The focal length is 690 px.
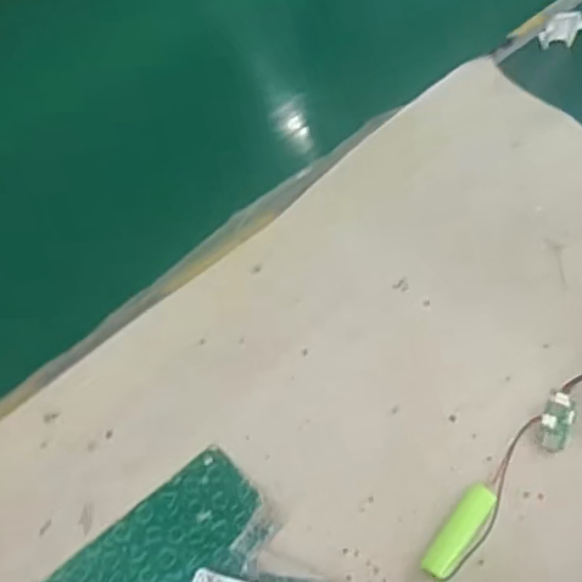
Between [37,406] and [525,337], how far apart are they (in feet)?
0.88

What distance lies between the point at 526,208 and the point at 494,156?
1.78 inches

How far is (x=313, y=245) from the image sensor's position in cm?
41.9

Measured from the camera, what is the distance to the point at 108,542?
0.33 m

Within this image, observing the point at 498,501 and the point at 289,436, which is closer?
the point at 498,501

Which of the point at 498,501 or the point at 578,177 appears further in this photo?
the point at 578,177

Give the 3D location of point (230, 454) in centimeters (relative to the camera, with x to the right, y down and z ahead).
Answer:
(-3.0, 8.3, 34.9)

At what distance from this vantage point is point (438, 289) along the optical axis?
40.5 cm

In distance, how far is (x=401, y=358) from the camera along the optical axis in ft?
1.24

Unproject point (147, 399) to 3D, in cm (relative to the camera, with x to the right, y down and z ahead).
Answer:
(-7.6, 5.8, 36.9)

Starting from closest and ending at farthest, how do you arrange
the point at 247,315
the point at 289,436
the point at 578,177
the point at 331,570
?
the point at 331,570 < the point at 289,436 < the point at 247,315 < the point at 578,177

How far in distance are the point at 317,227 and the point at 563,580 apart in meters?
0.24

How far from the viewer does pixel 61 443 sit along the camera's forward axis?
357mm

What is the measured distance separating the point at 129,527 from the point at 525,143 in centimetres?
34.8

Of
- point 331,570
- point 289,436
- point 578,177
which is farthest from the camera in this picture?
point 578,177

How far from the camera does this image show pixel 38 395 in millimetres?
378

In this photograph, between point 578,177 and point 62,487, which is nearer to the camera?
point 62,487

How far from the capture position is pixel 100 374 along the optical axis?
0.38 m

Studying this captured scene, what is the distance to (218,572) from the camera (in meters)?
0.31

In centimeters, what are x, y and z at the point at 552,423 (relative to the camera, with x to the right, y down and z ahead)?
(13.3, 6.7, 34.1)

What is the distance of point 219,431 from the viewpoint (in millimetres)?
356

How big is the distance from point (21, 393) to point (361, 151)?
25.4 centimetres

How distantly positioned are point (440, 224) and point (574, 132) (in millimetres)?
130
